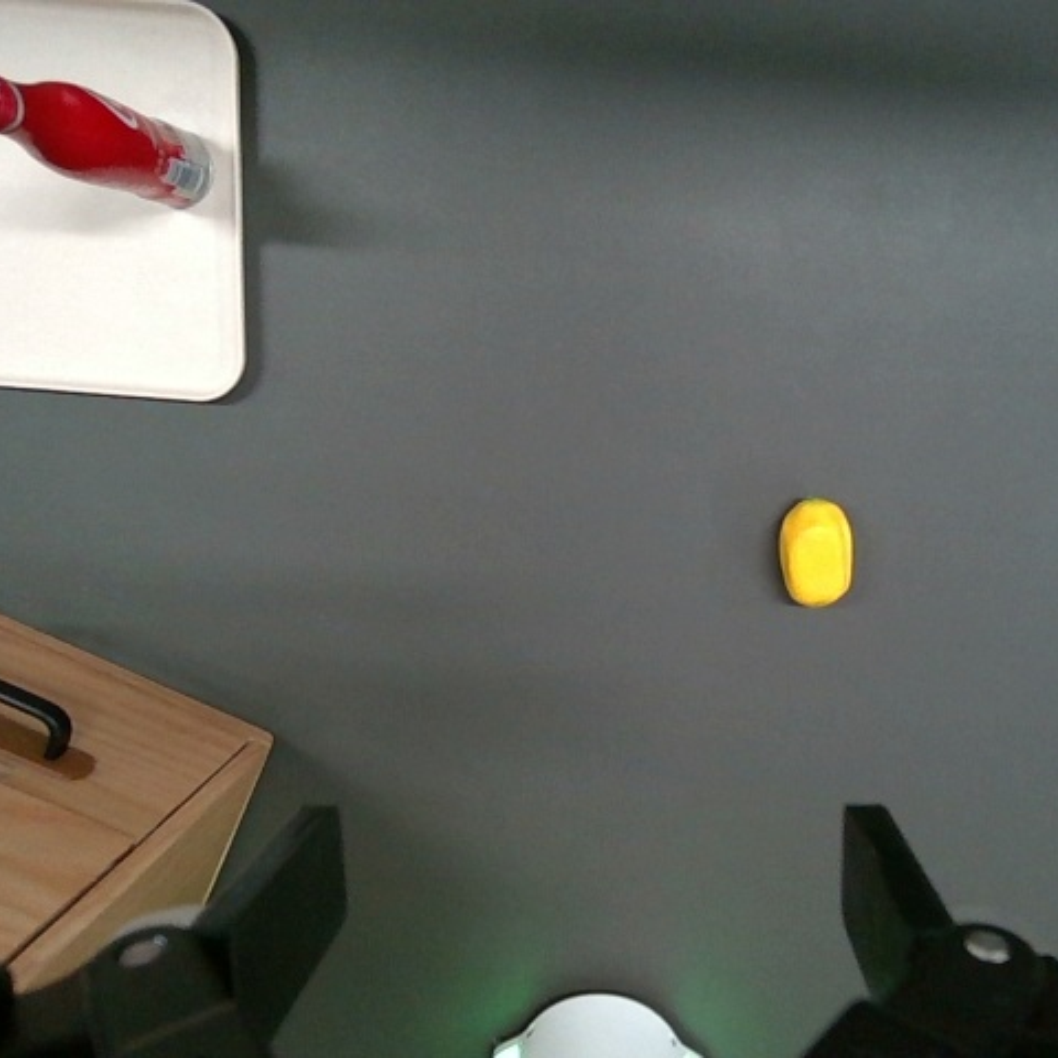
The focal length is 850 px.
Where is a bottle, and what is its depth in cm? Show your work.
Pixel: (89, 137)
Opposite edges: (57, 171), (92, 90)
Apparent size = sqrt((92 - 57)^2 + (171 - 90)^2) = 88 px
Real size ≈ 5.0 cm
Depth = focal length * real size / apparent size = 850 * 5.0 / 88 = 48.3 cm
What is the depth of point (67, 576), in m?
0.654
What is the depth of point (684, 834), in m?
0.699
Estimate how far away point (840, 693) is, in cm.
67.1
